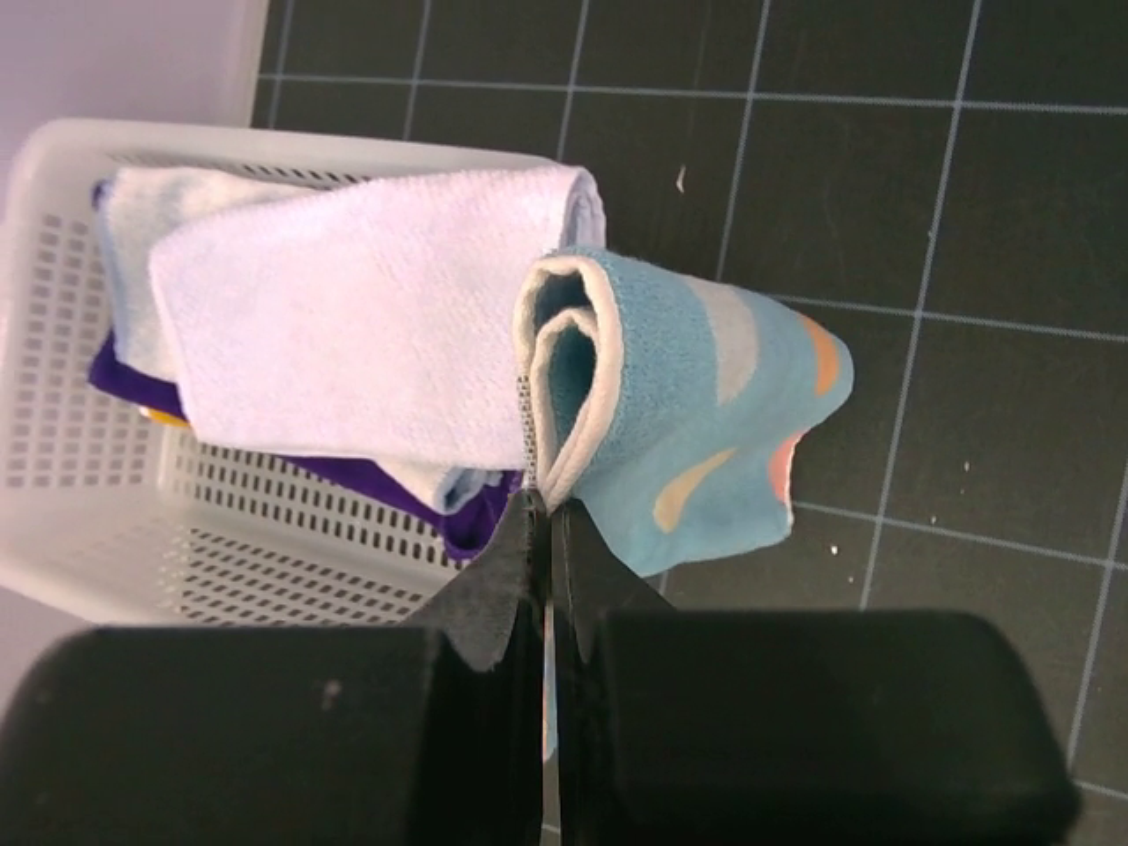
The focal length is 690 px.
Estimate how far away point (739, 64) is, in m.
0.38
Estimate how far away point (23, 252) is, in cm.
38.8
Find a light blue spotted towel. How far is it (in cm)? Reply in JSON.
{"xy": [679, 386], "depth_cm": 13.9}
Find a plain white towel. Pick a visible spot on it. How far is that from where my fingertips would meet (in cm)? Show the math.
Where the fingertips would meet: pixel (550, 511), depth ≈ 14.9 cm
Plain white towel: pixel (335, 321), depth ≈ 33.2 cm
Forward = object depth - fingertip depth = 33.2 - 14.9 = 18.3 cm
Right of the fingertips ≈ -10.7 cm
Down from the fingertips ≈ -6.9 cm
Distance = √(forward² + right² + down²) = √(18.3² + (-10.7)² + (-6.9)²) = 22.3 cm
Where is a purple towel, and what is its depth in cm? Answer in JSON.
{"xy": [467, 529], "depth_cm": 33.7}
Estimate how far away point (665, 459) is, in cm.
15.5
